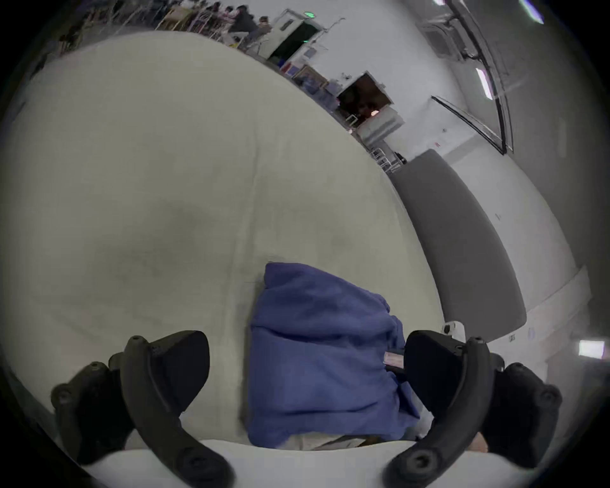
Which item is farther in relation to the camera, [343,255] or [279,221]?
[343,255]

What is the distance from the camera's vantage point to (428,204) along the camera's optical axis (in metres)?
1.08

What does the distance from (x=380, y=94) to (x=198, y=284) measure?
26.290 ft

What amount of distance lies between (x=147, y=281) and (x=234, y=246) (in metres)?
0.09

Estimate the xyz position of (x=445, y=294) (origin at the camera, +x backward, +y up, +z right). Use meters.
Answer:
(-0.802, -0.286, 0.798)

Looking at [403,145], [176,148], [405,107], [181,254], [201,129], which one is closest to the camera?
[181,254]

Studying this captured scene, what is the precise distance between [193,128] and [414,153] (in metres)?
9.26

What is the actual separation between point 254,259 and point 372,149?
23.711 ft

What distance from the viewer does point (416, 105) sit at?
489.6cm

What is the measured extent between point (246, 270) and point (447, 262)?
1142mm

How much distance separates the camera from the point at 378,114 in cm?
535.9

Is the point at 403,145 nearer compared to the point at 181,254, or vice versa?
the point at 181,254

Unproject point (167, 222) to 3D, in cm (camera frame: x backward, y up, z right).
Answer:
(-12.9, 2.0, -12.1)

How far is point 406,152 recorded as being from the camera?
6801 millimetres

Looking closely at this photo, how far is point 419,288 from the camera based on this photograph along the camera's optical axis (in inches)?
22.41

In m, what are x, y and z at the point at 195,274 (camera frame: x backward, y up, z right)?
(-0.136, -0.025, -0.095)

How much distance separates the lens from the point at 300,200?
0.28 m

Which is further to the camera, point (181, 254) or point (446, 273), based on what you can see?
point (446, 273)

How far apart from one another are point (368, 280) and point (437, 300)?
0.74m

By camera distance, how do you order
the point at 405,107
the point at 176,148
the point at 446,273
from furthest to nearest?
the point at 405,107 → the point at 446,273 → the point at 176,148

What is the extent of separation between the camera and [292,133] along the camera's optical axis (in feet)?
1.31

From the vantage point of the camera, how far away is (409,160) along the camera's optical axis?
6821 mm

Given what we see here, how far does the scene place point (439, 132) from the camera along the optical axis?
5640 mm
